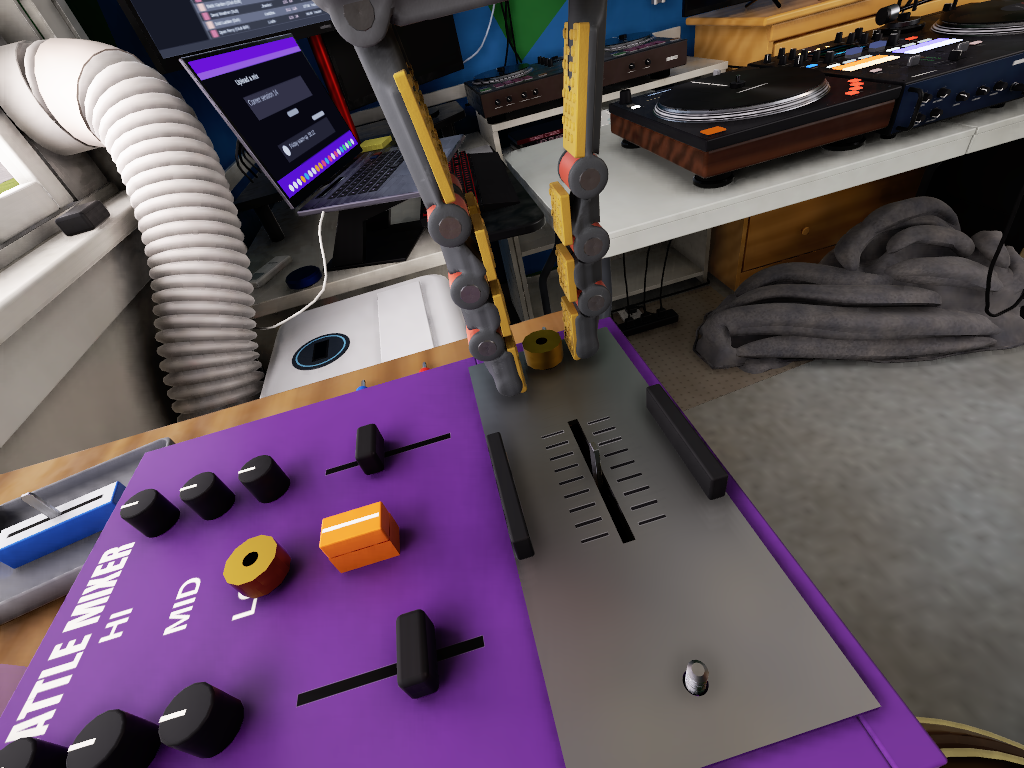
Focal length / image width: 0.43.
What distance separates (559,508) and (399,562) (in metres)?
0.06

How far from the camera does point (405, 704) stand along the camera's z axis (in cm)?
13.1

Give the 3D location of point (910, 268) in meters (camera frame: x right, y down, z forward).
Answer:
(1.209, -0.351, 1.399)

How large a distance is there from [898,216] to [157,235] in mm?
1948

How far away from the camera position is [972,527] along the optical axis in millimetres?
1030

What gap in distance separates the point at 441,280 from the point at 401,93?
0.79 meters

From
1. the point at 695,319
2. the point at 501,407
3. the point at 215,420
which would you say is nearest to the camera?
the point at 501,407

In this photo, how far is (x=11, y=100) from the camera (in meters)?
0.67

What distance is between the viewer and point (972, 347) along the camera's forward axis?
137.6 centimetres

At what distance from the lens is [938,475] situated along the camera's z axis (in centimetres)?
113.4

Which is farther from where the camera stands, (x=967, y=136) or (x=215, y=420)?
(x=967, y=136)

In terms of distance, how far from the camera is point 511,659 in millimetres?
135

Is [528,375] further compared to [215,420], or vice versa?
[215,420]

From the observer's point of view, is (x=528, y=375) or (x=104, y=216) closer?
(x=528, y=375)

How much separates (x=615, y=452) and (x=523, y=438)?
0.04 metres

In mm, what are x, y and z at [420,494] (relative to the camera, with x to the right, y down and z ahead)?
(-37, 45, 187)

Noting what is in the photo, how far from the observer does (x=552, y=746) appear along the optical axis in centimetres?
11.8

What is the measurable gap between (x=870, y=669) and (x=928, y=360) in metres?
1.75

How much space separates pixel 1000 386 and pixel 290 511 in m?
1.83

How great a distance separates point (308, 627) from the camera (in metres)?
0.15

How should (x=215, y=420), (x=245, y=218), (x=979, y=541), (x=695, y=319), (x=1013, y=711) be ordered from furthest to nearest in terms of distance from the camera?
(x=695, y=319) → (x=245, y=218) → (x=979, y=541) → (x=1013, y=711) → (x=215, y=420)

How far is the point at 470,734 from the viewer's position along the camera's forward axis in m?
0.12

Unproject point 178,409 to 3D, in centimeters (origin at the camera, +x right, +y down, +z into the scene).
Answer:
(-51.6, 3.9, 71.4)
